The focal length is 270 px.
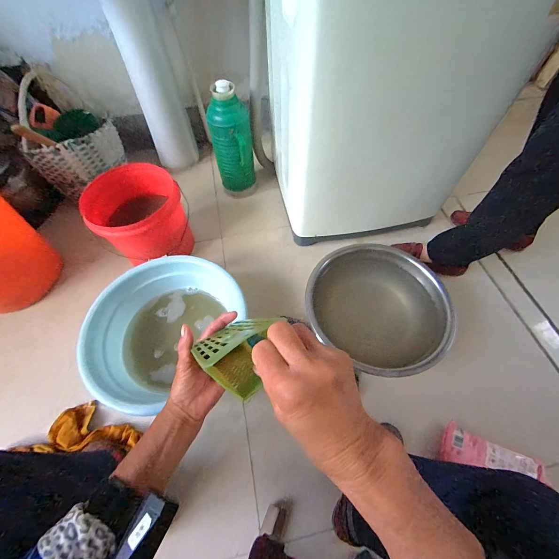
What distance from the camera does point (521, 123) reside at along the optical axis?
0.842 metres

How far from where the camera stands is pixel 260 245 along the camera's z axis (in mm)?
914

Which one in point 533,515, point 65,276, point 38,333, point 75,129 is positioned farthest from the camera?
point 75,129

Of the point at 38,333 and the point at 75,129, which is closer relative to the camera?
the point at 38,333

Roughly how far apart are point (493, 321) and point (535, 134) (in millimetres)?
474

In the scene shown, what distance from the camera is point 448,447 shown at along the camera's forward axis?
56.6 cm

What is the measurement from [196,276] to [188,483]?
494 mm

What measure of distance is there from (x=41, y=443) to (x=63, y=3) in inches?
46.81

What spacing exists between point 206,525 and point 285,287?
23.10 inches

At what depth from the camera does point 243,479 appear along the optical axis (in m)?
0.580

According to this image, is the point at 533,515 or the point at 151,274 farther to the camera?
the point at 151,274

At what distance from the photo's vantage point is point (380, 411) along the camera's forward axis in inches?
25.88

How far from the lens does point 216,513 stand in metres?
0.553

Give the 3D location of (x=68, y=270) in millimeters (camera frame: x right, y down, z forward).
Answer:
(-670, -29, 849)

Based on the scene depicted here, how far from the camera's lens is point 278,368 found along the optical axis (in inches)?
7.50

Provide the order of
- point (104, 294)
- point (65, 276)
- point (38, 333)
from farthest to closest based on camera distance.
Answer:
point (65, 276), point (38, 333), point (104, 294)

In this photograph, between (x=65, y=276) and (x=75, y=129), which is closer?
(x=65, y=276)

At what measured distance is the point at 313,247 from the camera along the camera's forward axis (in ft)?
2.862

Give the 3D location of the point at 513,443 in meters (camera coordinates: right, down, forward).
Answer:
(0.577, 0.403, 0.657)

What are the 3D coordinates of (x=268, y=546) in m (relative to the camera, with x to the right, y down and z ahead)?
(-0.016, 0.387, 0.387)

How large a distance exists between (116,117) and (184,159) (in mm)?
269

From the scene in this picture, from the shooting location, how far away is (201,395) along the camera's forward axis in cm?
34.7

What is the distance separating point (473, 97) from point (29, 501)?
3.381 ft
